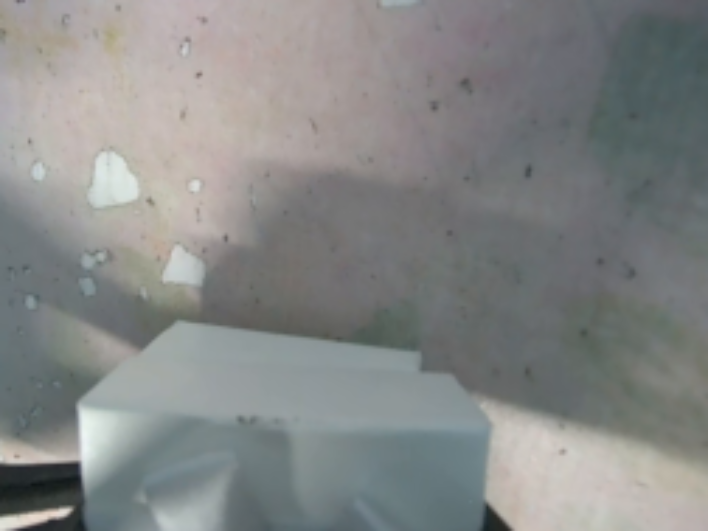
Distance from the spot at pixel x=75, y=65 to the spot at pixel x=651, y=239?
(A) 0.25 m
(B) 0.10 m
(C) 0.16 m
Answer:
C
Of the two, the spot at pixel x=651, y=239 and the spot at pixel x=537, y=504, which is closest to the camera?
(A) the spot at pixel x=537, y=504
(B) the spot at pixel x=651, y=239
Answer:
B
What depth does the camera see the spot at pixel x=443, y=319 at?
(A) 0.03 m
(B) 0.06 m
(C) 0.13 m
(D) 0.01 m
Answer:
C
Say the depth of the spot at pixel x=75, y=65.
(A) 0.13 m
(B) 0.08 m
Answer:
A
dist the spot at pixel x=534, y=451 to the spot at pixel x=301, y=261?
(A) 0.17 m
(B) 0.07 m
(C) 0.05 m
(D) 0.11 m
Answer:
B
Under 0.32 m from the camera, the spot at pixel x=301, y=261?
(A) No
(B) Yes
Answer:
B
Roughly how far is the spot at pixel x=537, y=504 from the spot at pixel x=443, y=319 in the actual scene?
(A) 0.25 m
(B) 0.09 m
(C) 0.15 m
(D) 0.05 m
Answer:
D
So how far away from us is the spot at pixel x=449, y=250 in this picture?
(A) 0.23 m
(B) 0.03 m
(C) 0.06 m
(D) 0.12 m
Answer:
D
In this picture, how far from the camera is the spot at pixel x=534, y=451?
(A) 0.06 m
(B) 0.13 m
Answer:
B
